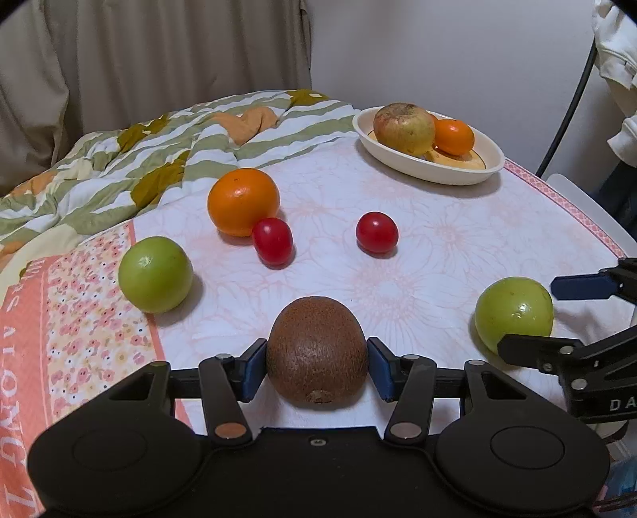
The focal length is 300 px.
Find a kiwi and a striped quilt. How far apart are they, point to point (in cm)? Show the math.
Kiwi: pixel (317, 353), depth: about 12.8 cm
Striped quilt: pixel (139, 159), depth: about 70.6 cm
Offset across the image: about 64.2 cm
Depth offset = 70.6 - 12.8 = 57.8 cm
Total distance = sqrt(offset across the image^2 + depth offset^2) = sqrt(64.2^2 + 57.8^2) = 86.4 cm
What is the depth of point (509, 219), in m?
0.268
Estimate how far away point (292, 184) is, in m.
0.290
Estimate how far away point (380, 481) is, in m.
0.046
